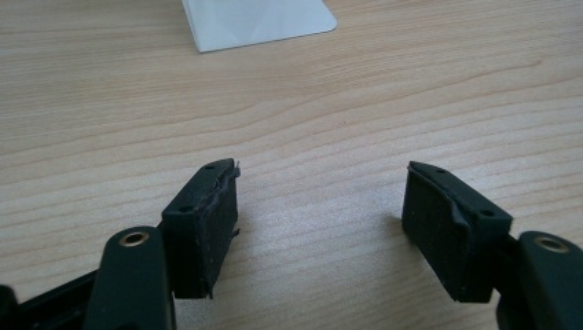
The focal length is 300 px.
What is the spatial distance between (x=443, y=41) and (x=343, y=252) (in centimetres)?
14.2

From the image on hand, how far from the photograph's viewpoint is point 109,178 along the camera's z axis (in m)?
0.118

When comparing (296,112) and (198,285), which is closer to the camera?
(198,285)

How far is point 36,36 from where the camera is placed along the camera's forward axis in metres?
0.172

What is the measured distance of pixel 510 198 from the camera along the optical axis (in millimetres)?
114

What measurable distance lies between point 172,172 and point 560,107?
18.0 cm

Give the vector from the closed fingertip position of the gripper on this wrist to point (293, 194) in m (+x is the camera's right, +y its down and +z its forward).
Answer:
(-0.009, 0.004, 0.001)

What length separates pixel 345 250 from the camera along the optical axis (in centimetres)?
10.2

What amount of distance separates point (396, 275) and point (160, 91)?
5.21 inches

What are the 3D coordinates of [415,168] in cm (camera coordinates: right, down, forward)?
(3.7, 0.1, 8.9)

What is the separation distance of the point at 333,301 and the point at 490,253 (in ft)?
0.155

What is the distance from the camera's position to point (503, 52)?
0.166m

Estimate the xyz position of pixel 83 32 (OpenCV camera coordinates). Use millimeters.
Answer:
(-123, -79, 175)

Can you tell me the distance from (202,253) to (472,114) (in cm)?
13.4

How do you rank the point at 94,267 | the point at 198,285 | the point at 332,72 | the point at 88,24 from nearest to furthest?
the point at 198,285 → the point at 94,267 → the point at 332,72 → the point at 88,24

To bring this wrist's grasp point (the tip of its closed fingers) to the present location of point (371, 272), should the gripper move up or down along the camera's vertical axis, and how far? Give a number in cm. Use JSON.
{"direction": "down", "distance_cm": 2.8}

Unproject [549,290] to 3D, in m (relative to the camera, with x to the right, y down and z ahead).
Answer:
(0.043, 0.021, 0.050)

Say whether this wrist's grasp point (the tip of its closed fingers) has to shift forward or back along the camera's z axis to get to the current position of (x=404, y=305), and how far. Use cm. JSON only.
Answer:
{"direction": "back", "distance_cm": 2.1}

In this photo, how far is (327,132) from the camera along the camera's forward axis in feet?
0.433

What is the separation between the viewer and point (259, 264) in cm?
9.9

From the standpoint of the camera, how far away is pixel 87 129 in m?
0.132

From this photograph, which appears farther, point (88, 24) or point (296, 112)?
point (88, 24)

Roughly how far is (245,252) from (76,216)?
0.064 metres

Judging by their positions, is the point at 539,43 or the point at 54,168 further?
the point at 539,43

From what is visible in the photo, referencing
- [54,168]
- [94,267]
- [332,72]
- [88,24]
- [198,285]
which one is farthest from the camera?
[88,24]

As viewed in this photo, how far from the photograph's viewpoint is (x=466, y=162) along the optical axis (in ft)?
0.404

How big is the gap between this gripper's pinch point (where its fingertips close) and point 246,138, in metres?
0.039
